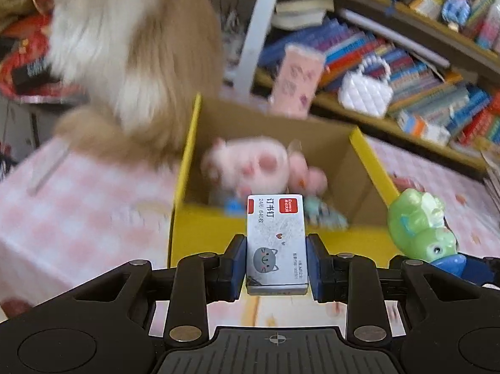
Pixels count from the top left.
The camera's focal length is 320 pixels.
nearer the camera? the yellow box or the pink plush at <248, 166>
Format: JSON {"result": "pink plush"}
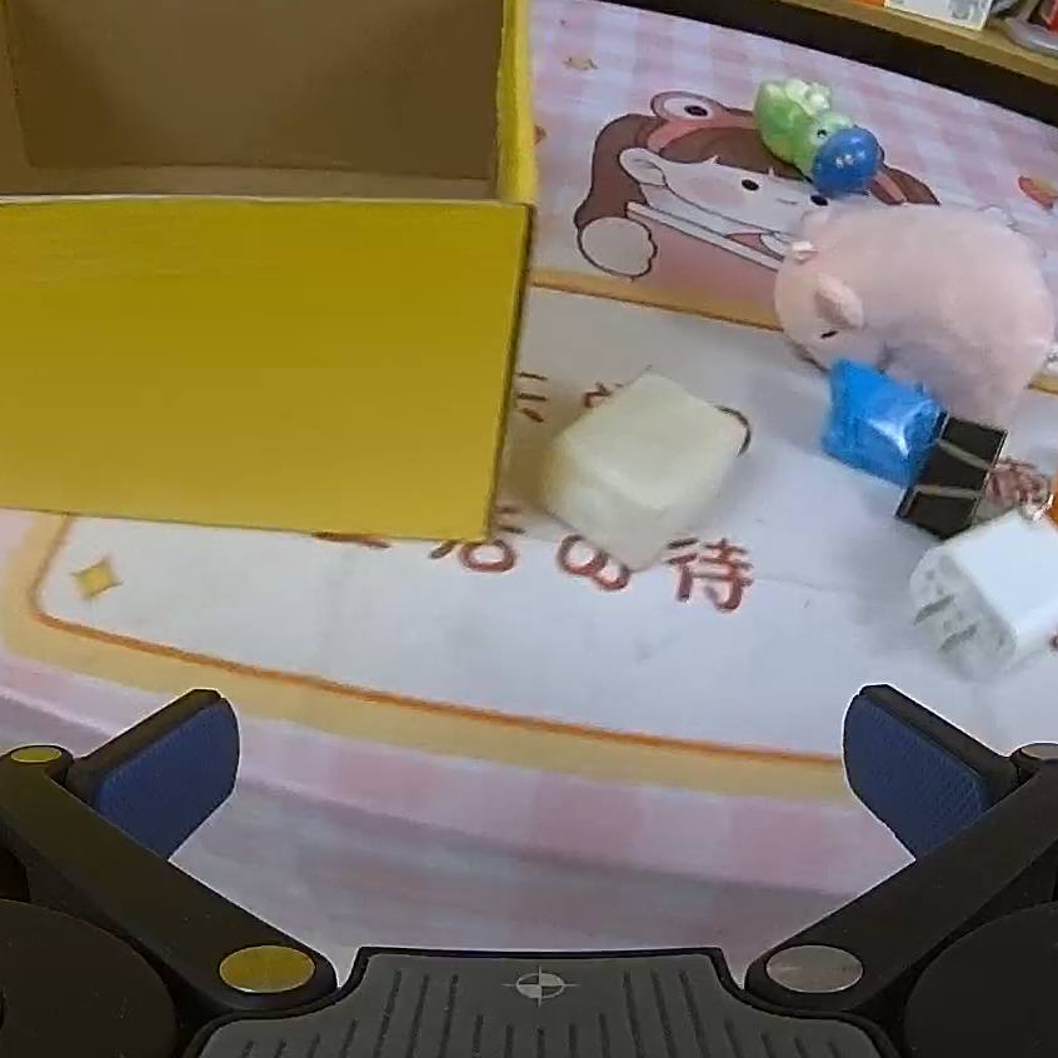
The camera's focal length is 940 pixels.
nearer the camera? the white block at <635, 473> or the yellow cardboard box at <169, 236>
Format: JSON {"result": "yellow cardboard box"}
